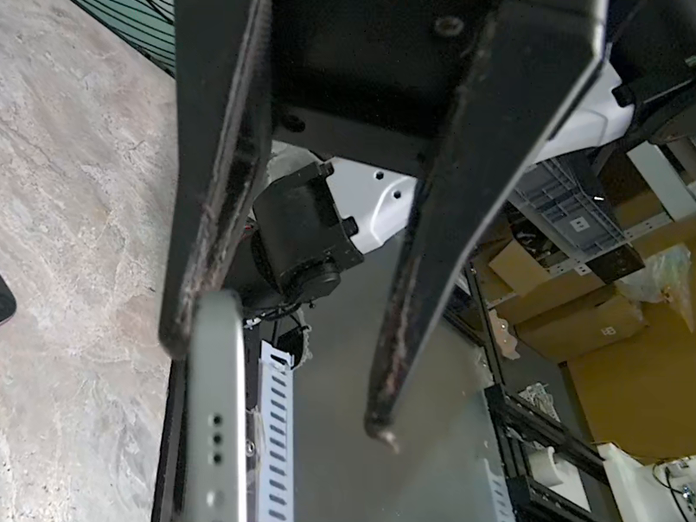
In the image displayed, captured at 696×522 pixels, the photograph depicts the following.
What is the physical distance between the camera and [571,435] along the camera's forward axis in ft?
3.244

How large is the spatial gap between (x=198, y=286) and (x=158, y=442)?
0.335 meters

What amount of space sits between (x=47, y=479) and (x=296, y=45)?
0.312m

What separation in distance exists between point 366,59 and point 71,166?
1.285 feet

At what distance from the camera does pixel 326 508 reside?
0.521m

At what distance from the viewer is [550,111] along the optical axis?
0.411ft

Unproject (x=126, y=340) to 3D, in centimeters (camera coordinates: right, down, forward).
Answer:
(-17.2, 5.8, 42.6)

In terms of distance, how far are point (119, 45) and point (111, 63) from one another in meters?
0.034

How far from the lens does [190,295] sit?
0.118 metres

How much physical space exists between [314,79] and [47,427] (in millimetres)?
305

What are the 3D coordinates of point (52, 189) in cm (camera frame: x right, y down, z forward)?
(-23.9, -5.3, 42.7)

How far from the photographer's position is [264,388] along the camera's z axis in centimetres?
52.0

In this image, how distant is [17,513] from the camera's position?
1.029ft

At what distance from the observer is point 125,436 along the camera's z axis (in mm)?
393

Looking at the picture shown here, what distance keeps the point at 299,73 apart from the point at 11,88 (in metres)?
0.399

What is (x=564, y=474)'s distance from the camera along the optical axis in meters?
0.947

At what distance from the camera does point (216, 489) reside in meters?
0.076

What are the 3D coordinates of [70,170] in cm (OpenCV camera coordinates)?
(-23.5, -7.1, 45.0)
